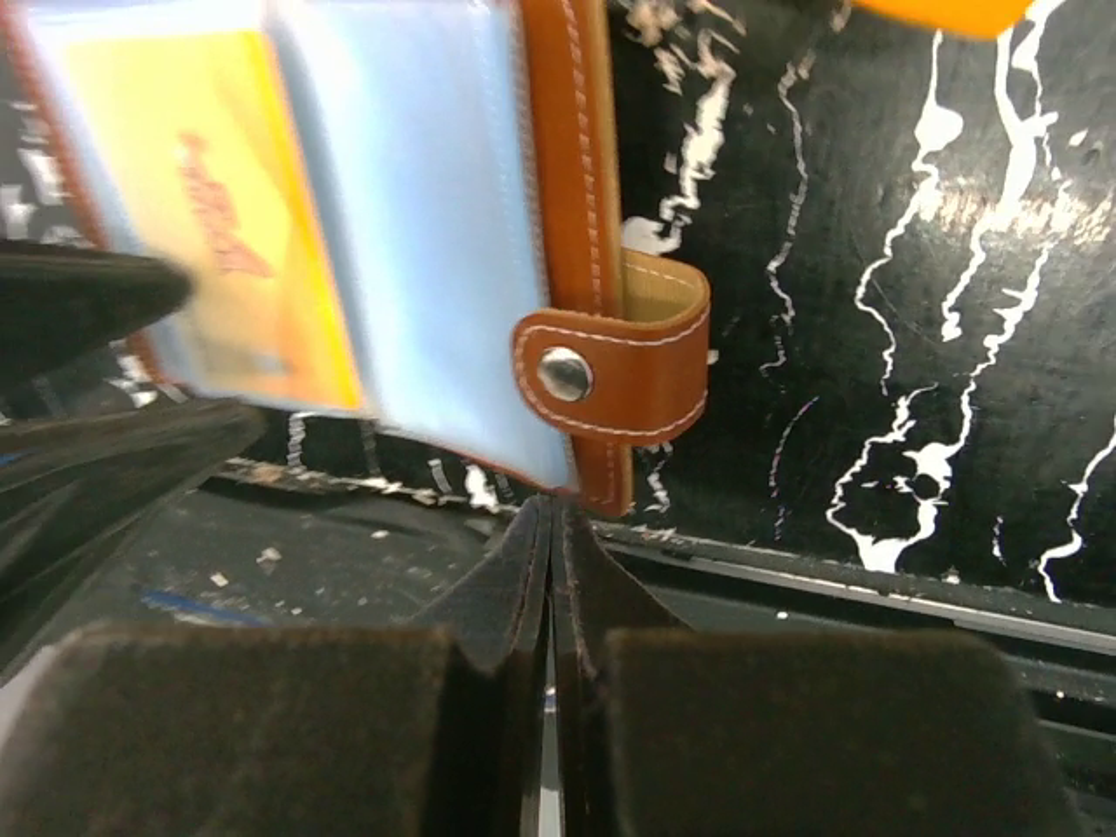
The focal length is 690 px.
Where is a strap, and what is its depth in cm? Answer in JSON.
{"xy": [646, 358], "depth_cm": 10.6}
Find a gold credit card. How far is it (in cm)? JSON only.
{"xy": [187, 117], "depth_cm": 14.4}
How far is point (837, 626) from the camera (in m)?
0.186
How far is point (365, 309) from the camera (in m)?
0.153
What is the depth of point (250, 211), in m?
0.151
